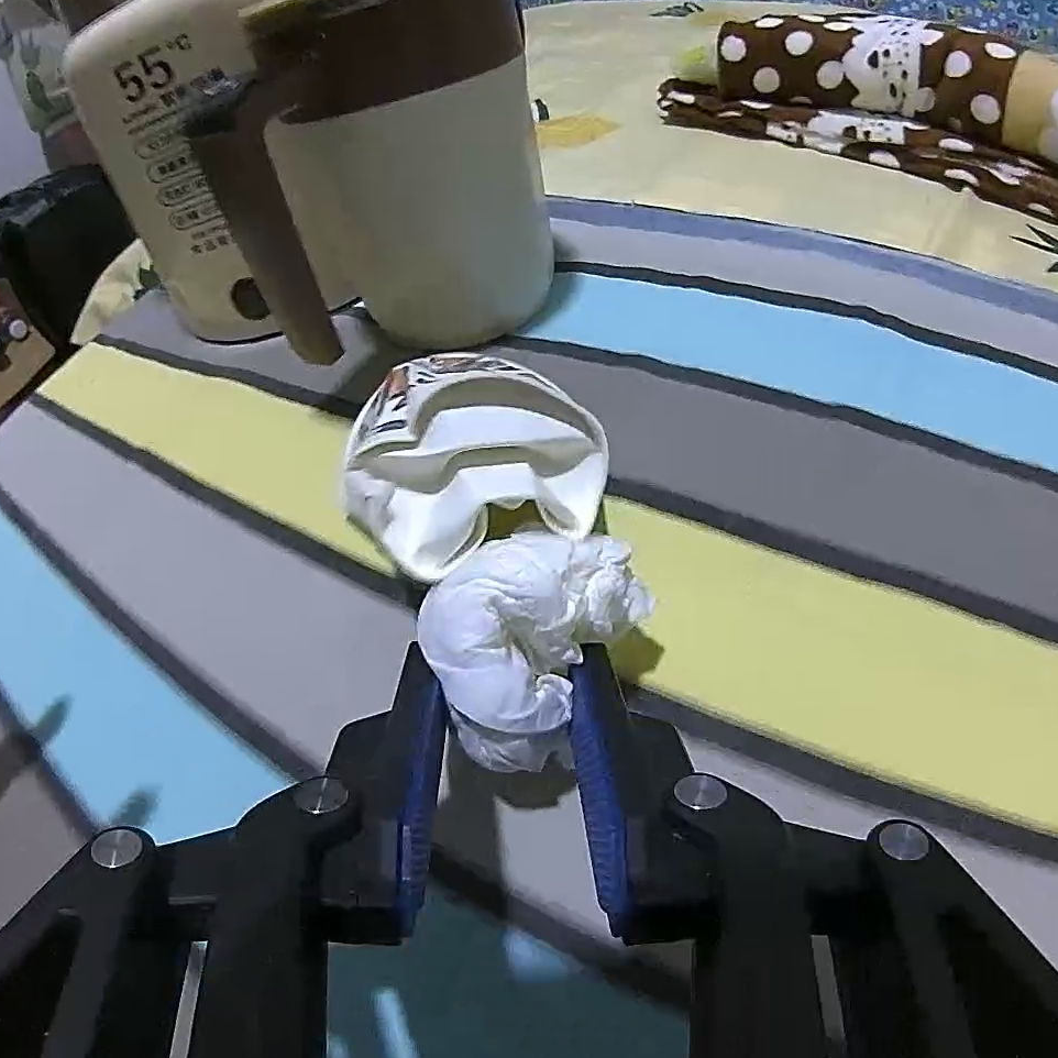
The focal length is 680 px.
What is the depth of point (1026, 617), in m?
0.125
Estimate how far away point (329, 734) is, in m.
0.150
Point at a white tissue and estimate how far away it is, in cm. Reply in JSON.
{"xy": [517, 610], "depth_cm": 10.7}
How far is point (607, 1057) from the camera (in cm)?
9.1
